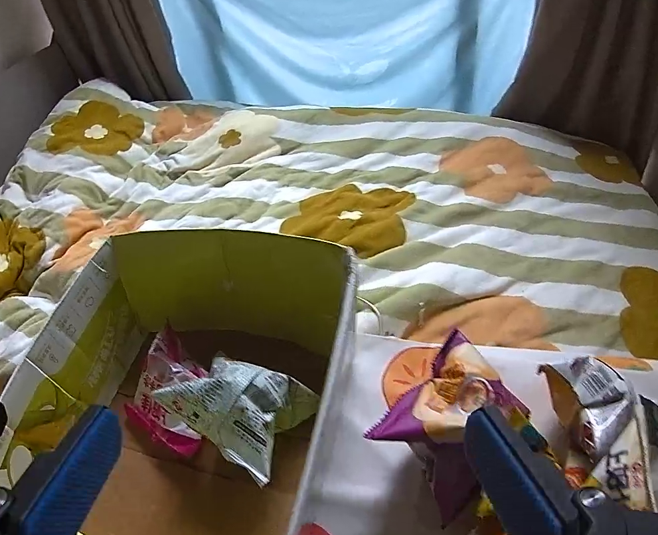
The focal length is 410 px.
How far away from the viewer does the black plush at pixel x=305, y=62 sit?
not found
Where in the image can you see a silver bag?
x=597, y=391
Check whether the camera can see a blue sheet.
yes
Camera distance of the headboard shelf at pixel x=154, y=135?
headboard shelf not visible
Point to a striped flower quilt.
x=389, y=186
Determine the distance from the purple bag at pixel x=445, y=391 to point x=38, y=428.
0.345 m
